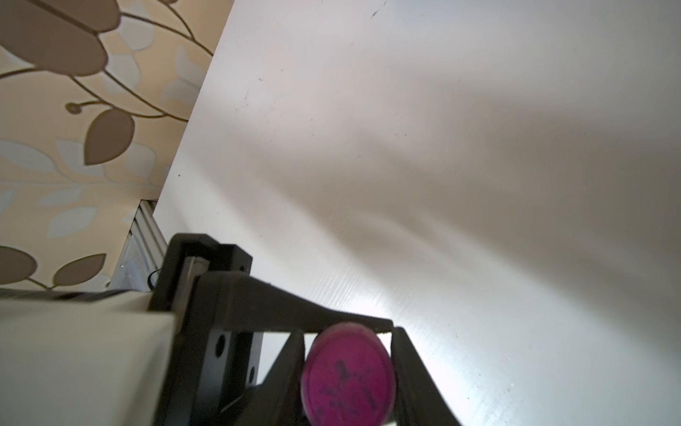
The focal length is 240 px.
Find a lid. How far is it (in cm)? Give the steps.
Position in the image: (349, 372)
Endpoints: (302, 374), (394, 374)
Size in pixels = 394 − 302 = 92 px
True size ≈ 2.8 cm
Distance = focal length × true size ÷ size in pixels = 240 × 2.8 ÷ 92 = 7.3 cm
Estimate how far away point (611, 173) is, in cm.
14.4
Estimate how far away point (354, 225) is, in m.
0.23
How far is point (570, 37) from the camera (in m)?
0.16
